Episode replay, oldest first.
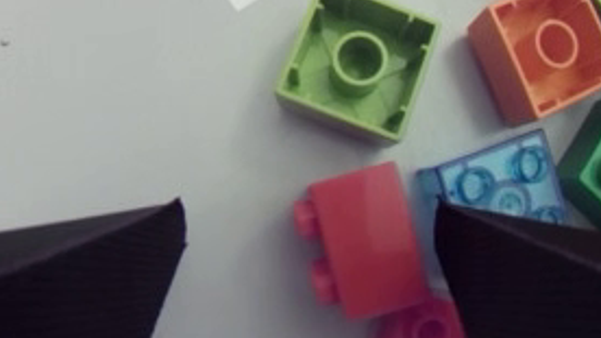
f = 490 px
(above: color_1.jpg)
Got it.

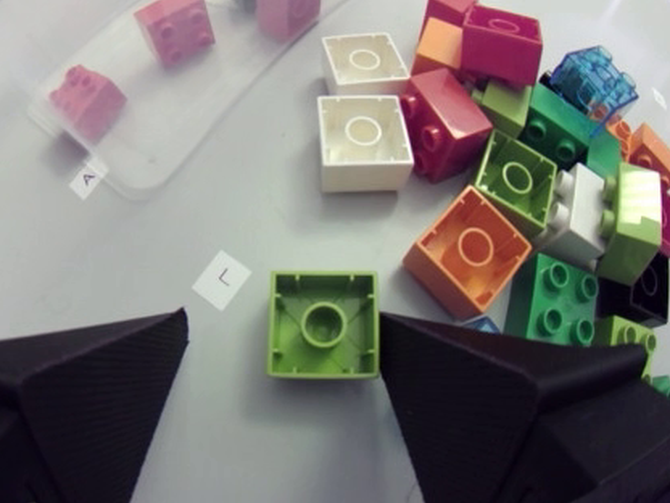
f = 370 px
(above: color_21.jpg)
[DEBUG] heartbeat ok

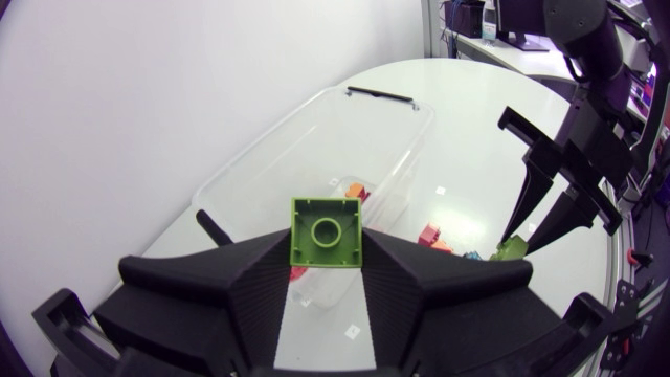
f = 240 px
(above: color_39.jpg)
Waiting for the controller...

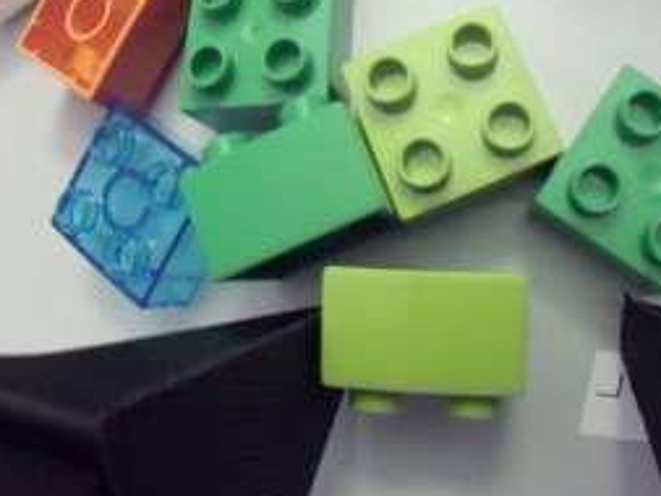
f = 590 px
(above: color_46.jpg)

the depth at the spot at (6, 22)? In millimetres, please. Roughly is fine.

About 154 mm.

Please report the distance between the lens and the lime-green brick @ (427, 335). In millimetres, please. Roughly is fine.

About 85 mm.

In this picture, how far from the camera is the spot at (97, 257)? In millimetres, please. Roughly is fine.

About 118 mm.

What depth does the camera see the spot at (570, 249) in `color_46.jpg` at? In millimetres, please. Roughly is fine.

About 112 mm.

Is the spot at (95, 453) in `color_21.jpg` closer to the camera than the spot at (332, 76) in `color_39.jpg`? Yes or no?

Yes.

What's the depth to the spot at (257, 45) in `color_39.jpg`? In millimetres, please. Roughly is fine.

About 526 mm.

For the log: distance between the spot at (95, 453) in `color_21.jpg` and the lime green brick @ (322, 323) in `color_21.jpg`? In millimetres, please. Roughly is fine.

About 74 mm.

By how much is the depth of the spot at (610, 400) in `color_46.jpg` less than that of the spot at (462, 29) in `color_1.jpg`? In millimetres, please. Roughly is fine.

26 mm.

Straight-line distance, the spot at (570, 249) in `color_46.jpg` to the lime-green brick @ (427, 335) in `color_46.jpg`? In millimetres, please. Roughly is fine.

About 45 mm.

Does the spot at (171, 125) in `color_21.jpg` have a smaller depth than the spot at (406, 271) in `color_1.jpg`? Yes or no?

No.

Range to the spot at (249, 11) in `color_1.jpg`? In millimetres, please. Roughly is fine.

About 136 mm.

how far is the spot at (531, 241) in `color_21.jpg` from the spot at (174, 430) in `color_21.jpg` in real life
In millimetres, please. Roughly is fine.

About 150 mm.

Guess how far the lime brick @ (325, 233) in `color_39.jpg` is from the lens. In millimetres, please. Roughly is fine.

About 105 mm.

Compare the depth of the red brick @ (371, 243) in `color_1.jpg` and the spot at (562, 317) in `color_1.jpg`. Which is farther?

The red brick @ (371, 243) in `color_1.jpg`.

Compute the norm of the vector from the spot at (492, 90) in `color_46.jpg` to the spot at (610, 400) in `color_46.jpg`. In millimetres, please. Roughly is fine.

About 67 mm.

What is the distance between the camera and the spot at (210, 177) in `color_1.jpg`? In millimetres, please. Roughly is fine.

About 135 mm.

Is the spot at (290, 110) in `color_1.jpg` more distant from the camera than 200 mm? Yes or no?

No.

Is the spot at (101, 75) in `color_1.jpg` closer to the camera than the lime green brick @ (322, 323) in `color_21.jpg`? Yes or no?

No.

